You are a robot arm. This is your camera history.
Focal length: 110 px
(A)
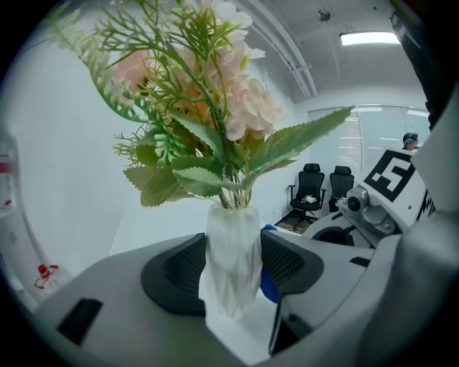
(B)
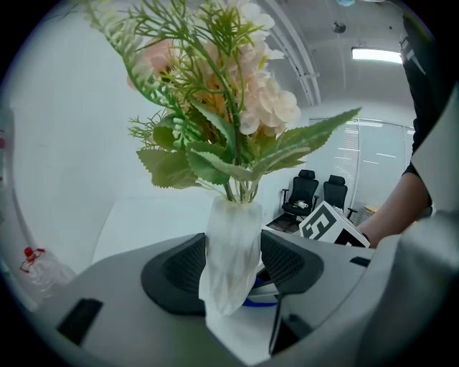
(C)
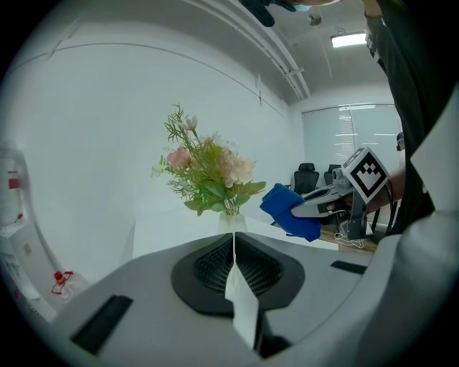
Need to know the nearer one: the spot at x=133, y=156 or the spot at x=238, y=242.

The spot at x=238, y=242 is closer.

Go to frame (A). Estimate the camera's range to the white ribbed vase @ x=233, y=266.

80 millimeters from the camera.

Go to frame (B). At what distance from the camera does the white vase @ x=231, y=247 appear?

That's 82 millimeters.

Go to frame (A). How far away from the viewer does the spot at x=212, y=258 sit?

It's roughly 84 millimeters from the lens.

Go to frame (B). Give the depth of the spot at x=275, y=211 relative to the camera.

About 1717 millimeters.

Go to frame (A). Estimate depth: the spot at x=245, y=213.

The depth is 87 millimeters.

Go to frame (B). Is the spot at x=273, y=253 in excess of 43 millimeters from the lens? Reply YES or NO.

YES.

